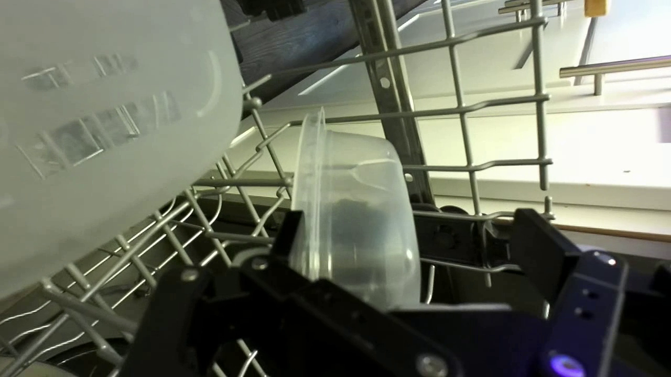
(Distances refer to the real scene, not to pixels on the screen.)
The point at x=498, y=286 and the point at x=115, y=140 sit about 29.8 centimetres from each other.
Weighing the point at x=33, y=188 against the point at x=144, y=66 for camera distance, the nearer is the point at x=33, y=188.
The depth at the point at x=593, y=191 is 31.2 centimetres.
